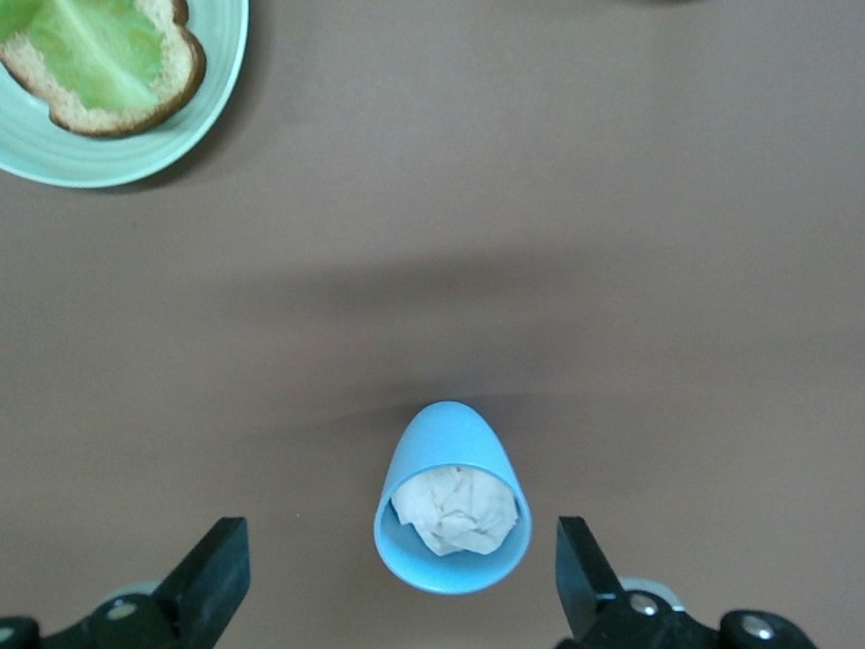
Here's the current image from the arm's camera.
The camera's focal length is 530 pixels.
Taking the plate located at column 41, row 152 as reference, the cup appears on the right side in the photo.
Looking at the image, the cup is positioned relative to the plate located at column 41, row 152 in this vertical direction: down.
